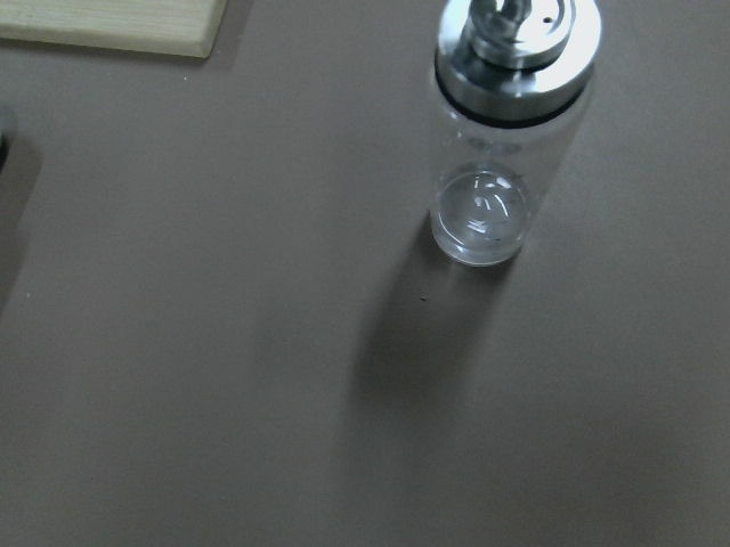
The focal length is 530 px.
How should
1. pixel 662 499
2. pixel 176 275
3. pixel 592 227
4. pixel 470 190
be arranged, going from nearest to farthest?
pixel 470 190 → pixel 662 499 → pixel 592 227 → pixel 176 275

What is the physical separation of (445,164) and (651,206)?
6.40 inches

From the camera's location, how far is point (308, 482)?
296 mm

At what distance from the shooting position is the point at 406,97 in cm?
35.0

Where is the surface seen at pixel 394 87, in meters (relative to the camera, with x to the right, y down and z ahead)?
(0.019, -0.124, 0.353)

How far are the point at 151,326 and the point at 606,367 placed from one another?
271 mm

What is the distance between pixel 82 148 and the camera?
0.37 m

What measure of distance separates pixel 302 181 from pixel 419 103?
0.09 m

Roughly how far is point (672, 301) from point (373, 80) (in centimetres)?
23.0

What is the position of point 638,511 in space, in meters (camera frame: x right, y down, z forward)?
(0.141, 0.125, 0.274)

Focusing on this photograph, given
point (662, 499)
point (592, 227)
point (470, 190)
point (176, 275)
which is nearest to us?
point (470, 190)

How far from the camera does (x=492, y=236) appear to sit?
271 millimetres

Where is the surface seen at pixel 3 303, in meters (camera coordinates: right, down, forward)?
(-0.238, 0.021, 0.346)

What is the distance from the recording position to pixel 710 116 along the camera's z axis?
0.32 m

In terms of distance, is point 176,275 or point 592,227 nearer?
point 592,227

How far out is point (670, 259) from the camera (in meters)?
0.30

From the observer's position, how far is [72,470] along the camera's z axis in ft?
1.03

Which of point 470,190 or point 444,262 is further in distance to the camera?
point 444,262

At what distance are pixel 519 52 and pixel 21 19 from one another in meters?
0.39

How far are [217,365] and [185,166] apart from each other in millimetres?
137

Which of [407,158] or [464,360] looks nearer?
[464,360]

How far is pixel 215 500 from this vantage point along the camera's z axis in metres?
0.30

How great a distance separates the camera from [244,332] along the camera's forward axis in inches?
12.66
